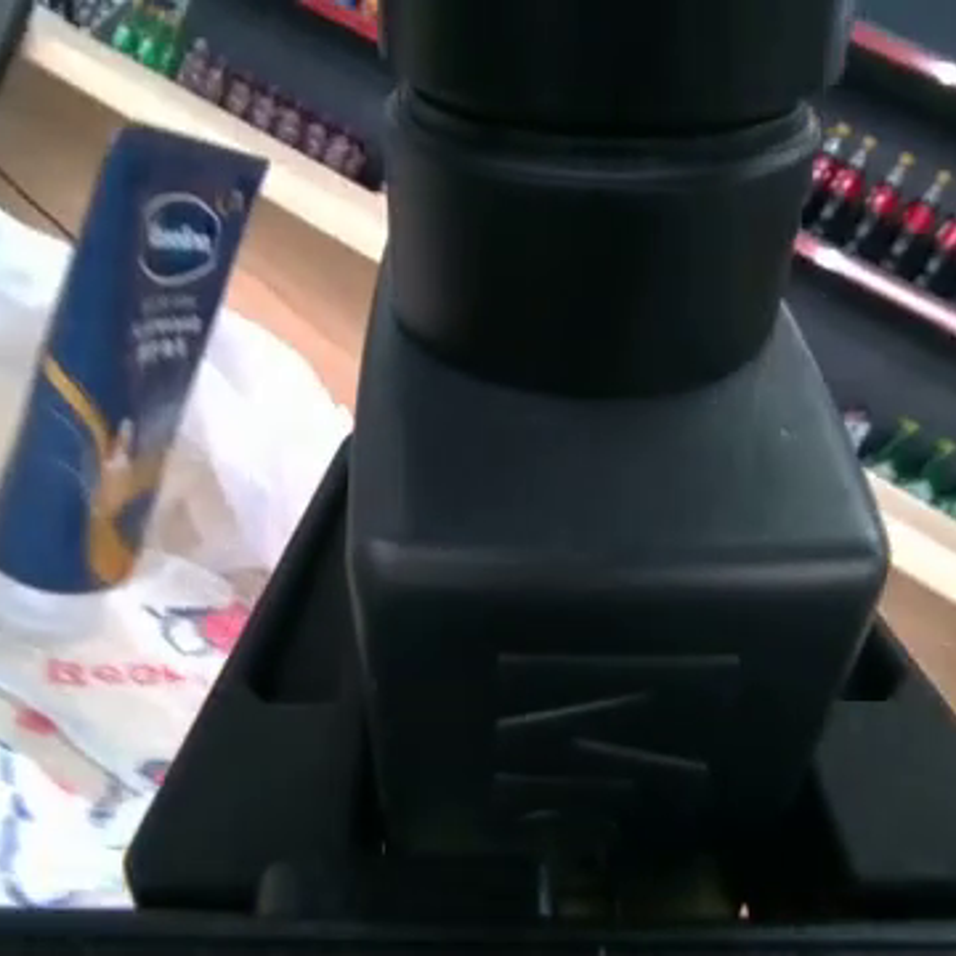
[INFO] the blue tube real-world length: 0.178 m
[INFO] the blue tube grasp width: 0.052 m
